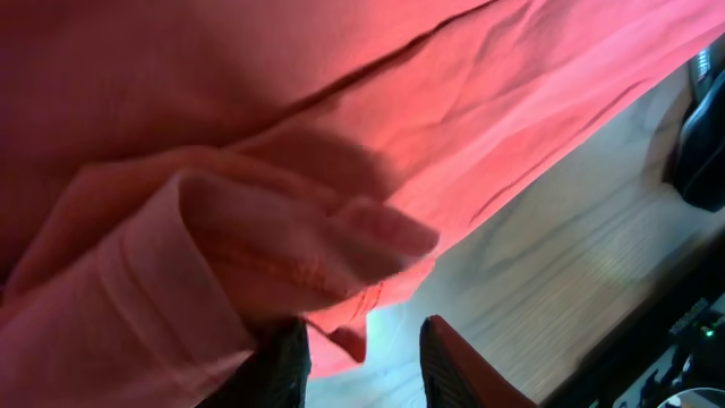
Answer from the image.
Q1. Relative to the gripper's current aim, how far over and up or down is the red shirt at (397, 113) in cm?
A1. 1.1 cm to the right and 4.6 cm up

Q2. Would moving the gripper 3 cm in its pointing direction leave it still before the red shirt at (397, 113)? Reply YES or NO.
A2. YES

